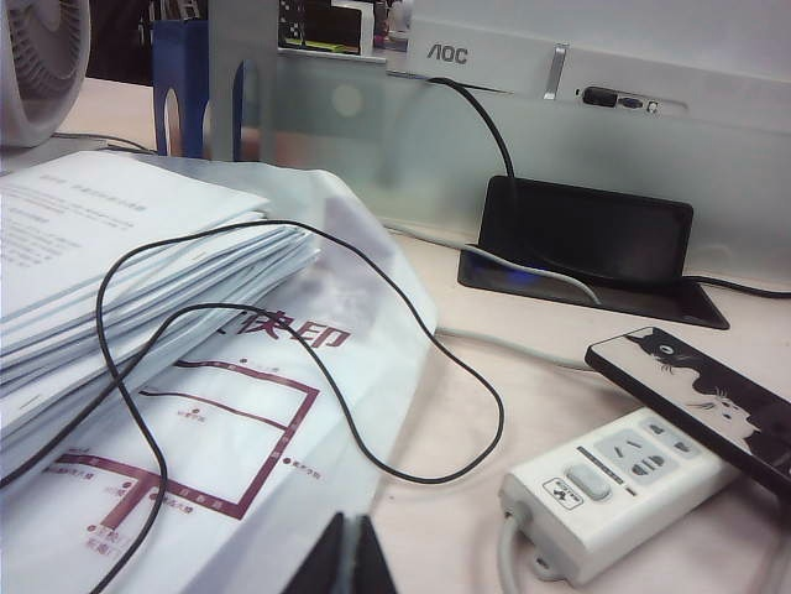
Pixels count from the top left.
The power strip sits 0.239 m from the gripper's fingertips.
